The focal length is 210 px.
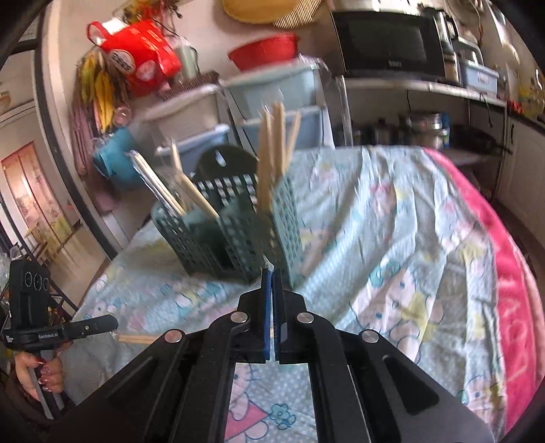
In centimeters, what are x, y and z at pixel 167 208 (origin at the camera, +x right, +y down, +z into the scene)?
(-14.1, -2.1, 26.2)

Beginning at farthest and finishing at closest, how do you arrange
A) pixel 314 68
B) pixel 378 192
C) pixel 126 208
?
pixel 126 208 > pixel 314 68 > pixel 378 192

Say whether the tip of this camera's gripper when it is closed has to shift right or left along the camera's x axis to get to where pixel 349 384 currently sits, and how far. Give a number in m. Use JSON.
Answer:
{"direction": "right", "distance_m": 0.022}

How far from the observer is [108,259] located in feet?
4.881

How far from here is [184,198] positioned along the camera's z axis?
0.285 m

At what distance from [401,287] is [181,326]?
0.266 metres

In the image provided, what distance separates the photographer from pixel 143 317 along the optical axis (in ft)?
0.800

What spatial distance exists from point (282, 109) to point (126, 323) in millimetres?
356

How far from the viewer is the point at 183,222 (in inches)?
9.08

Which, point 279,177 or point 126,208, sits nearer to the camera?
point 279,177

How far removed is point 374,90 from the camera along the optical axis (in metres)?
0.850

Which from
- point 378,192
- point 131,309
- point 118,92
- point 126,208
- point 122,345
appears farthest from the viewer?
point 126,208

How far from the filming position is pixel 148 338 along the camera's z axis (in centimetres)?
21.2

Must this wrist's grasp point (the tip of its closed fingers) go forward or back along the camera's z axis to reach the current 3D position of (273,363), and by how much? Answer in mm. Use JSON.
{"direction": "forward", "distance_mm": 41}

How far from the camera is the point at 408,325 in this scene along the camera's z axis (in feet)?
0.515

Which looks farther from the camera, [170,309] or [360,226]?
[360,226]

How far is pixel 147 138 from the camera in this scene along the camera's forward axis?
963 millimetres

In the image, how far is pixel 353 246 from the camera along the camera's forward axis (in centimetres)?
26.7

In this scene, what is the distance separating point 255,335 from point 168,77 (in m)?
1.072

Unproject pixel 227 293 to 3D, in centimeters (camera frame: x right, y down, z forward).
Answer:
(-5.6, 8.9, 25.5)

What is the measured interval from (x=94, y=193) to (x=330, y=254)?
144.9 centimetres

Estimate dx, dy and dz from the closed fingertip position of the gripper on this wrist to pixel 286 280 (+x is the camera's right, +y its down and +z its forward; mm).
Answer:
(17, 29, 107)

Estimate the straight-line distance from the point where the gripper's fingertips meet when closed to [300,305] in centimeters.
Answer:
4.2

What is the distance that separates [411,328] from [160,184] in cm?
33.9

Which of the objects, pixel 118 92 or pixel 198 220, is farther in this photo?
pixel 118 92

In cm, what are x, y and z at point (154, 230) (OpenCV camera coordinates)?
(-27.9, 1.4, 44.8)
